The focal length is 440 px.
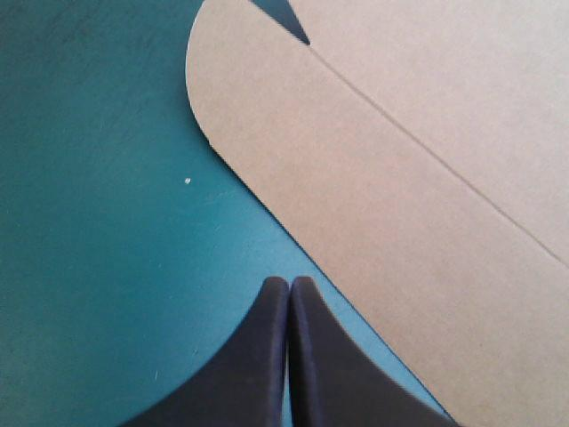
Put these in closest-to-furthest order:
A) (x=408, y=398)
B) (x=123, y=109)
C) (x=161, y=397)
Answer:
1. (x=408, y=398)
2. (x=161, y=397)
3. (x=123, y=109)

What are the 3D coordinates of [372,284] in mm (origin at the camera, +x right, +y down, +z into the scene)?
(54, 56, 268)

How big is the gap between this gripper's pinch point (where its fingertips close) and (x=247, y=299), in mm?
150

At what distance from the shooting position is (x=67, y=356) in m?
0.26

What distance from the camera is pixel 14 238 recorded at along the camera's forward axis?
0.29 m

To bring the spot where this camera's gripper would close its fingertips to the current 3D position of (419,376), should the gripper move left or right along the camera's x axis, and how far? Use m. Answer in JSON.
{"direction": "right", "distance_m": 0.073}

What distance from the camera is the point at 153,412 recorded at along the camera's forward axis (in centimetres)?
6.2

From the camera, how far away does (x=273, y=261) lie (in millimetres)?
279

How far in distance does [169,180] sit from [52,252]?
0.09 metres

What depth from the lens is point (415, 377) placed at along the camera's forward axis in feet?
0.80

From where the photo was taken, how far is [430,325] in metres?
0.26

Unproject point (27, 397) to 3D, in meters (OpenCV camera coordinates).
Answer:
(-0.141, 0.113, 0.244)

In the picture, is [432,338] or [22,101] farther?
[22,101]

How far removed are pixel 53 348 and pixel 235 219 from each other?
12.9 cm

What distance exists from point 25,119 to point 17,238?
0.10 m

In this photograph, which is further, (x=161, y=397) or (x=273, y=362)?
(x=161, y=397)

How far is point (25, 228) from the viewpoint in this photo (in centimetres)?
29.6

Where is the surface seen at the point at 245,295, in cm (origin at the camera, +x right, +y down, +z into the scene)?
(-2.3, 6.3, 26.8)

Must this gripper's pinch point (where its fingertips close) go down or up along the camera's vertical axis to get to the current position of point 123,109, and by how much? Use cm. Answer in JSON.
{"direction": "up", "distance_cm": 9.6}

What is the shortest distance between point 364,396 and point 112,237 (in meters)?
0.26

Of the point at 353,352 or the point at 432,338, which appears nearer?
the point at 353,352

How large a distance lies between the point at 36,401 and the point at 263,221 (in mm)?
163

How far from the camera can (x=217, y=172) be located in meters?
0.31

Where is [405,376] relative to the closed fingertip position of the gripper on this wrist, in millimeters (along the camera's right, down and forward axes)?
(66, 69, 121)

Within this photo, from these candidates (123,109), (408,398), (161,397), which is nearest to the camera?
(408,398)

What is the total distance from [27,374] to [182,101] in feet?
0.68

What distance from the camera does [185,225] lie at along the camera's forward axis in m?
0.29
